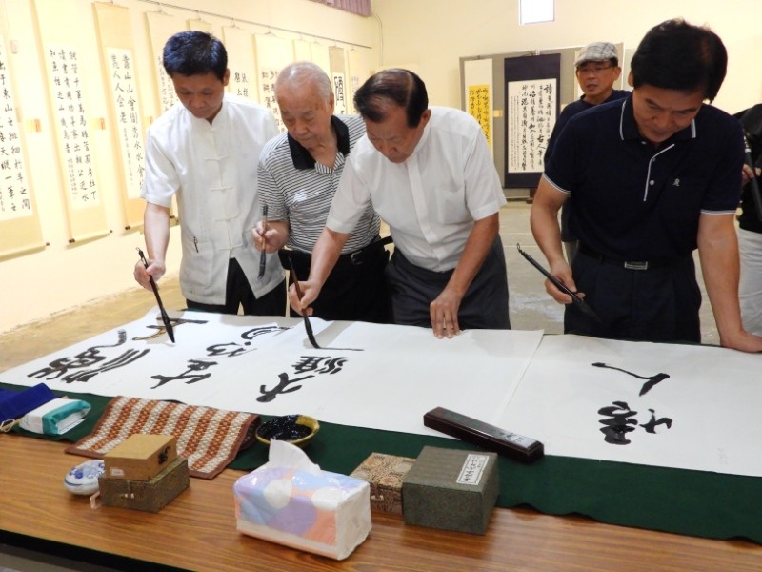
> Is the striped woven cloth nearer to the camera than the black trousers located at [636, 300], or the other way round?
From the camera's viewpoint, the closer of the black trousers located at [636, 300] and the striped woven cloth is the striped woven cloth.
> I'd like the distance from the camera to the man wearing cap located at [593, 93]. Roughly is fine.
The z-distance from the camera to the man wearing cap located at [593, 93] is 4.3 m.
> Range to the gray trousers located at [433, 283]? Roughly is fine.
The distance between the lens and the gray trousers located at [433, 283] is 2.8 m.
